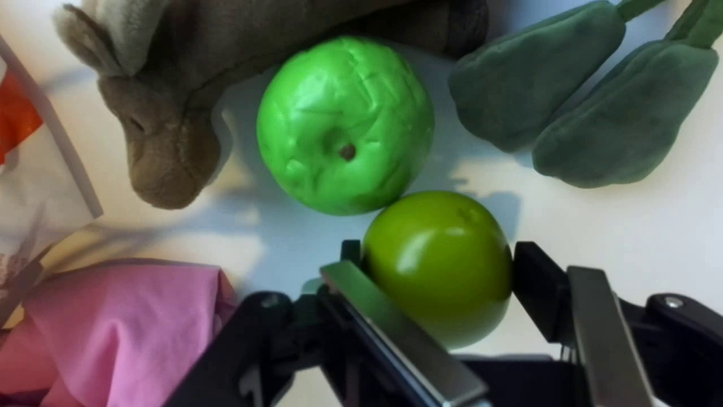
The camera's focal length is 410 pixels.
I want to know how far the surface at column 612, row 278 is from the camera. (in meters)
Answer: about 0.267 meters
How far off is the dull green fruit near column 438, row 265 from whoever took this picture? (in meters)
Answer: about 0.145 meters
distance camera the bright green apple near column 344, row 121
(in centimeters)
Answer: about 16.7 centimeters
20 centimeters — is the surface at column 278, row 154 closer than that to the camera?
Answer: yes
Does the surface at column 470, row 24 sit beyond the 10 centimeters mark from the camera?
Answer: yes
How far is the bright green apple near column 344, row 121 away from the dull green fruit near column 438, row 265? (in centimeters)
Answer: about 6.8 centimeters
